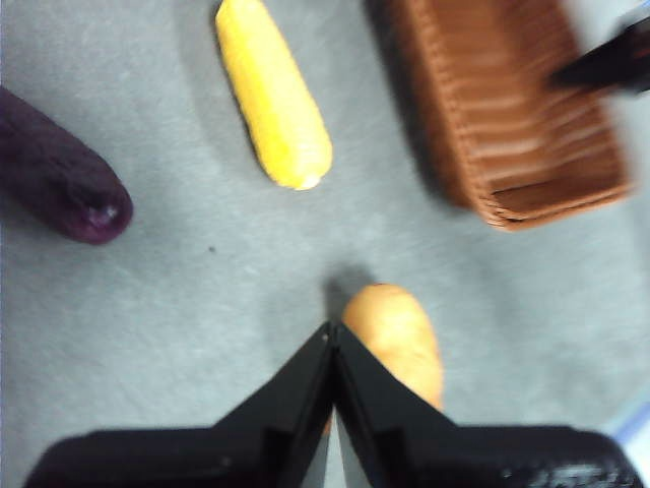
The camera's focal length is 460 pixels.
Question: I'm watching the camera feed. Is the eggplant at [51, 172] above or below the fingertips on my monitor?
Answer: above

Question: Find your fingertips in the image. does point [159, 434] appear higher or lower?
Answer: lower

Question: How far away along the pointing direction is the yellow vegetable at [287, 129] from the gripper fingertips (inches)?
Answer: 6.9 inches

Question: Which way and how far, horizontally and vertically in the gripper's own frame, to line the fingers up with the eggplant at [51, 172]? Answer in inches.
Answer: left: 5.1 inches and up: 1.1 inches

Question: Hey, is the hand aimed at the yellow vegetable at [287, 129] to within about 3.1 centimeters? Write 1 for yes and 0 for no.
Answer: 0

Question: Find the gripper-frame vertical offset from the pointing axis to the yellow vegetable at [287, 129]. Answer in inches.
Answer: up: 1.5 inches

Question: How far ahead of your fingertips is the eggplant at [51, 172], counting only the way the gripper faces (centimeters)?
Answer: 9.5 centimeters

